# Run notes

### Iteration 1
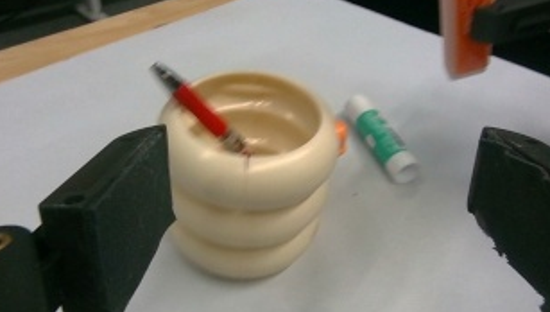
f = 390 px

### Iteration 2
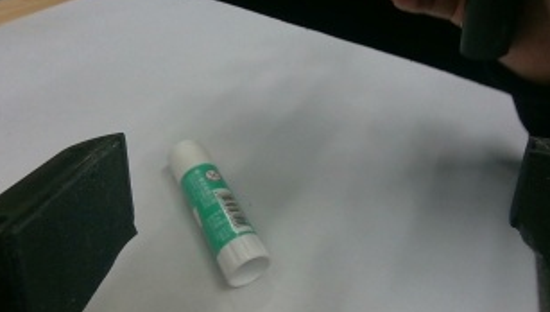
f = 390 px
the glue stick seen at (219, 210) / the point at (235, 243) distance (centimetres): 2
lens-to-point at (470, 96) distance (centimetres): 39
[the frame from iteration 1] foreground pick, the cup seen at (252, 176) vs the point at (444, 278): cup seen at (252, 176)
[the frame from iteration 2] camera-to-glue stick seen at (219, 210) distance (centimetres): 22
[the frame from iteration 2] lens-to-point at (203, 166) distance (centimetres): 24
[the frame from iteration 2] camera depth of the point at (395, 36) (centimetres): 85
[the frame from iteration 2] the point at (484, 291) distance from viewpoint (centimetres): 23
